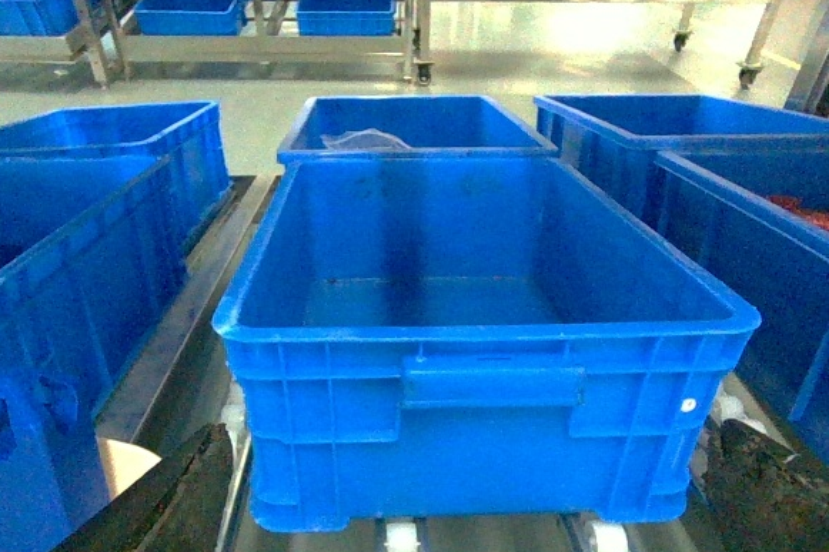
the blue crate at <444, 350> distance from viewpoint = 32.4 cm.
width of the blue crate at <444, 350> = 30.1 cm.
